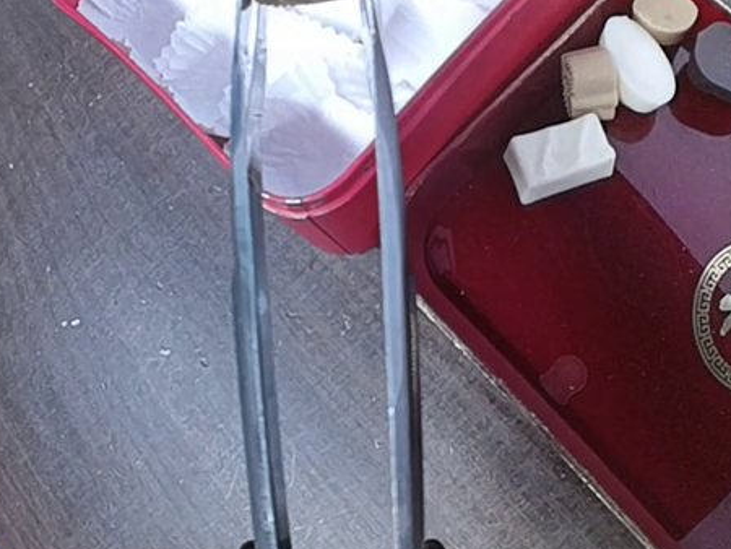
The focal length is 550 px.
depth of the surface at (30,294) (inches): 9.1
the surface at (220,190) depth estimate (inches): 8.5
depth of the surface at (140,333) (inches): 8.4
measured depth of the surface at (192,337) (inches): 8.2
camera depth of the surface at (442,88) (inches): 5.8
